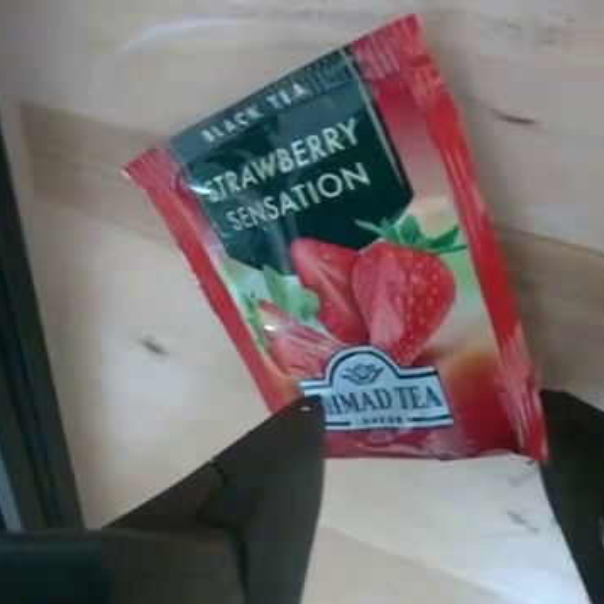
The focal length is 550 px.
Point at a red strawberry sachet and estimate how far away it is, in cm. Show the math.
Pixel: (313, 193)
Edges: (267, 87), (446, 457)
Apparent span = sqrt((446 - 267)^2 + (457 - 87)^2) = 411 px
Actual span ≈ 8.0 cm
Depth = focal length * actual span / apparent span = 550 * 8.0 / 411 = 10.7 cm
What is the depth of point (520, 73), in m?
0.083
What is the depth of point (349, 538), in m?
0.151
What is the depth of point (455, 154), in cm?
9.0
